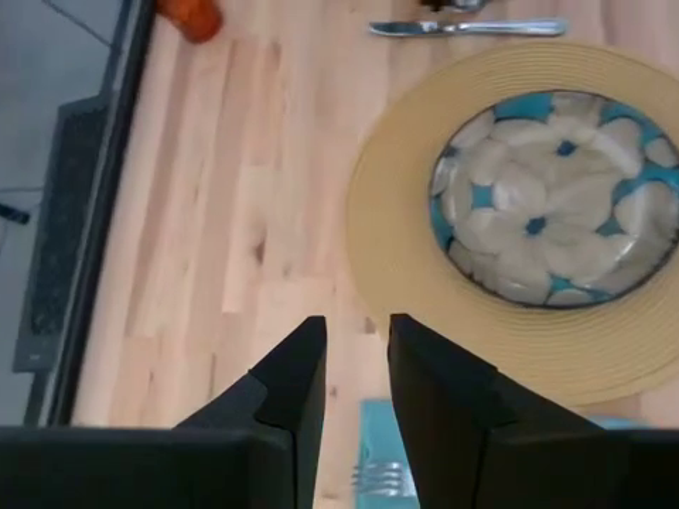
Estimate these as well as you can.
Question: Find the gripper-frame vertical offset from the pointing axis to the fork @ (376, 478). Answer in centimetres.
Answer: down: 26.6 cm

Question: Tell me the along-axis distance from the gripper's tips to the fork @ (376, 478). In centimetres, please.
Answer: 21.9 cm

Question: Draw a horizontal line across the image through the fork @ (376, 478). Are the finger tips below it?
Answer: no

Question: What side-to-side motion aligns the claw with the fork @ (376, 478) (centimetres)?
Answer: right: 4.3 cm

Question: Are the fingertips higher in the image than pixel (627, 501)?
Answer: yes

